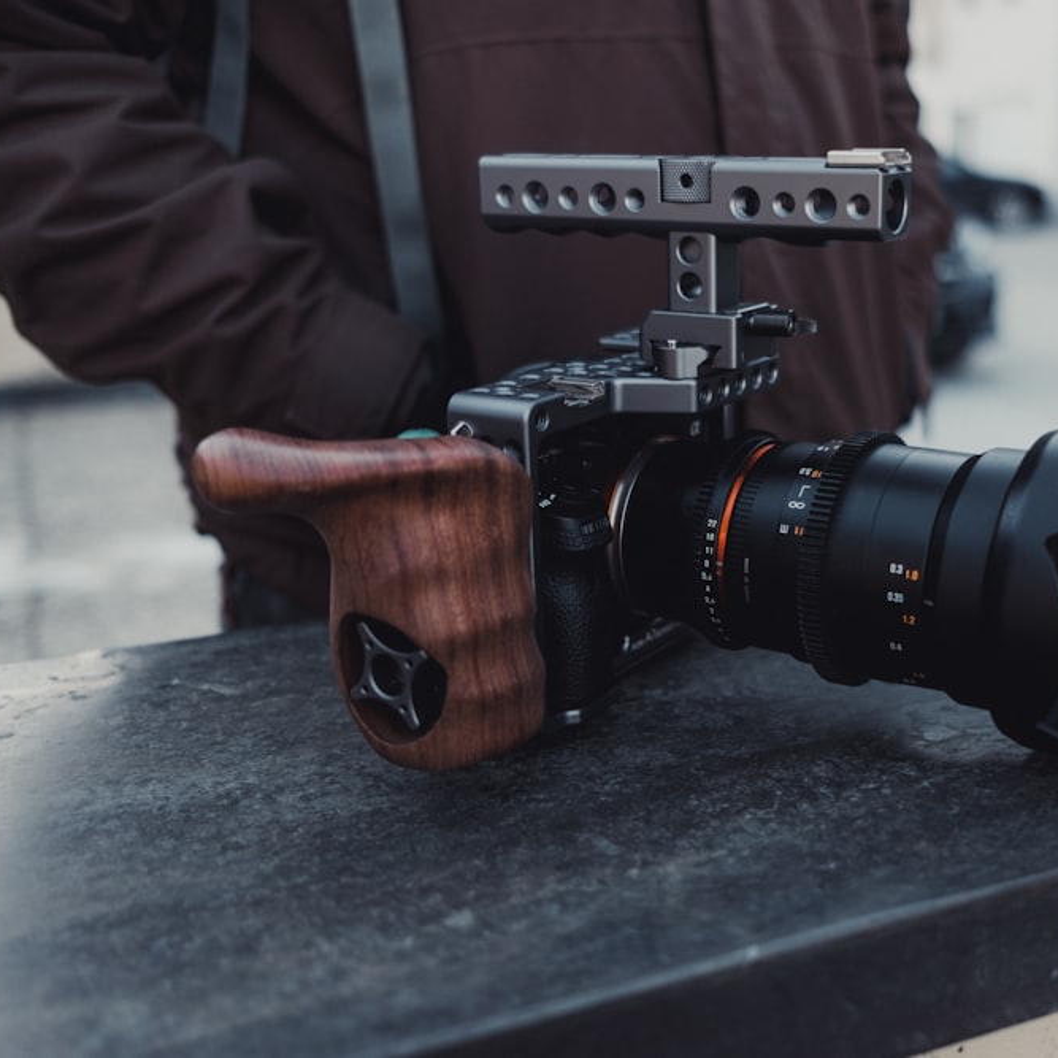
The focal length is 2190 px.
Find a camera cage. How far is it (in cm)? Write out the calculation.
Location: (698, 278)
Edges: (448, 411), (904, 151)
Apparent size = sqrt((904 - 448)^2 + (411 - 151)^2) = 525 px
Real size ≈ 18.9 cm
Depth = focal length * real size / apparent size = 2190 * 18.9 / 525 = 78.8 cm
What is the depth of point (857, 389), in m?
1.04
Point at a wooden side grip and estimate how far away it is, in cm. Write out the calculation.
Location: (408, 579)
Edges: (256, 430), (522, 741)
Apparent size = sqrt((522 - 256)^2 + (741 - 430)^2) = 409 px
Real size ≈ 13.5 cm
Depth = focal length * real size / apparent size = 2190 * 13.5 / 409 = 72.3 cm
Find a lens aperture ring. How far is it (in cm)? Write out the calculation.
Location: (820, 552)
Edges: (811, 663), (849, 438)
Apparent size = sqrt((849 - 811)^2 + (663 - 438)^2) = 228 px
Real size ≈ 8.1 cm
Depth = focal length * real size / apparent size = 2190 * 8.1 / 228 = 77.8 cm
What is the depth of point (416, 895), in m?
0.71
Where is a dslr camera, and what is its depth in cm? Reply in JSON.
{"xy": [719, 506], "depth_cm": 80.3}
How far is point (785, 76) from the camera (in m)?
0.98
